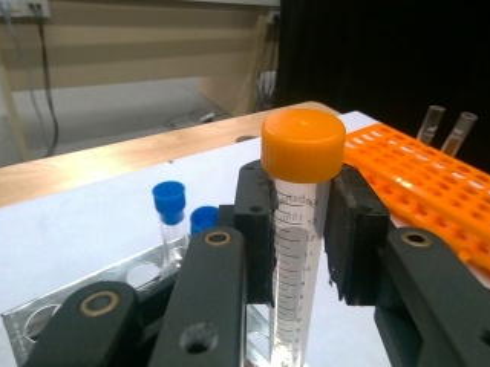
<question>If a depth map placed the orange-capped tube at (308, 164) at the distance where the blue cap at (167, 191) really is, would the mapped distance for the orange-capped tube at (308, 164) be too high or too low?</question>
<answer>too high</answer>
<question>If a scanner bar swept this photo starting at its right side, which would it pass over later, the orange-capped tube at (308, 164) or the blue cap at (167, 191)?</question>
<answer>the blue cap</answer>
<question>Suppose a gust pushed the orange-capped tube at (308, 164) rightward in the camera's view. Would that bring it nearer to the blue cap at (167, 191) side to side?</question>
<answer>no</answer>
